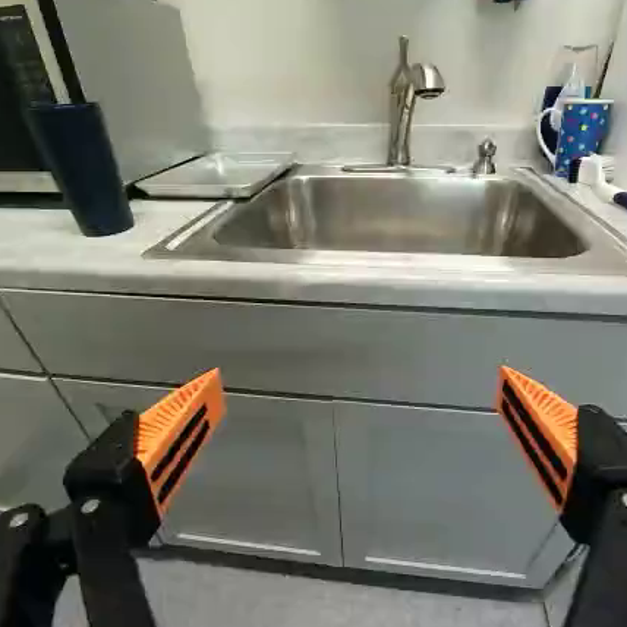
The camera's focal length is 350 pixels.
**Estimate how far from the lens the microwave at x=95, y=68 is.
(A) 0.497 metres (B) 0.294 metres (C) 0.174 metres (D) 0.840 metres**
A

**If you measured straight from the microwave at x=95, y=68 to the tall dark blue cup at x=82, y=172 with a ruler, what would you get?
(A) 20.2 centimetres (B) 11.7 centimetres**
A

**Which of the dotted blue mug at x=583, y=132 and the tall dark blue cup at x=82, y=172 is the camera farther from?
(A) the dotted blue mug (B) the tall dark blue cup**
A

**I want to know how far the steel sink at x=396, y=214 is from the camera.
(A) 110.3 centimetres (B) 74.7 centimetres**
B

